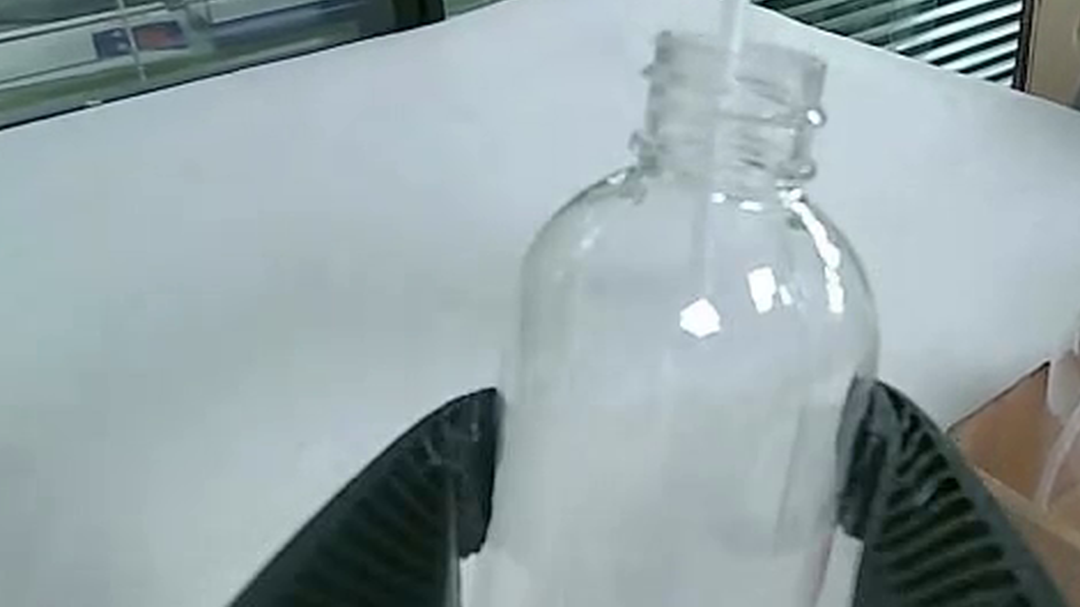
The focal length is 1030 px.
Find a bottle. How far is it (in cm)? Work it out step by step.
Pixel: (695, 366)
Edge pixels: (506, 408), (838, 458)
Apparent span = sqrt((838 - 506)^2 + (458 - 408)^2) = 336 px
True span ≈ 4.1 cm
Distance from the camera = focal length * true span / apparent span = 1030 * 4.1 / 336 = 12.6 cm
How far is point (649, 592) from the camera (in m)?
0.130
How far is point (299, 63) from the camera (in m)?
0.622
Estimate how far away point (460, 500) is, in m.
0.115
